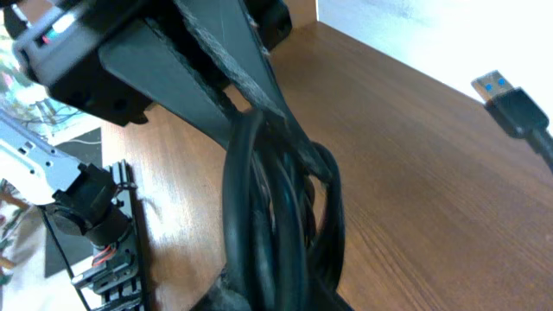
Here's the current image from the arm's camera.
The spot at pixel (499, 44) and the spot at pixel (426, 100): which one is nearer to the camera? The spot at pixel (499, 44).
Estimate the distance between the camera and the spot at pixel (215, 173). 0.586 metres.
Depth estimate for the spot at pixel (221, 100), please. 0.092 metres.
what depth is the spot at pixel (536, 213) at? 0.423 metres.
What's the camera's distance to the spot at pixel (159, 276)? 0.447 metres.
